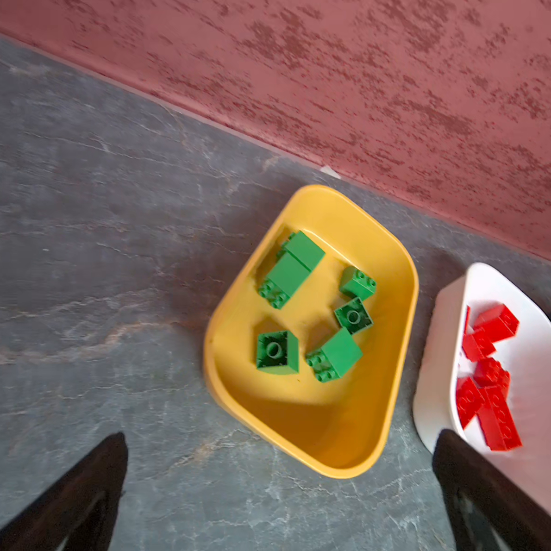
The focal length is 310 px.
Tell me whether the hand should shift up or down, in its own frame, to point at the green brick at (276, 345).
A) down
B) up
A
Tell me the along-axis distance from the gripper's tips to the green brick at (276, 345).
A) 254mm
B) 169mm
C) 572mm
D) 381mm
B
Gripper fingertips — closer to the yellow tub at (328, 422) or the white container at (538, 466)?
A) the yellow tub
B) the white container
A
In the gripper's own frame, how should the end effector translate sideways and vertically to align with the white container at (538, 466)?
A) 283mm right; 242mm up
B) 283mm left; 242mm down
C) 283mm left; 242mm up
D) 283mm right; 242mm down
D
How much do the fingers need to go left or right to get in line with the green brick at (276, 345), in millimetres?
1mm left
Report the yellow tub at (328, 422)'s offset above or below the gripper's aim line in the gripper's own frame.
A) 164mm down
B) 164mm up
A
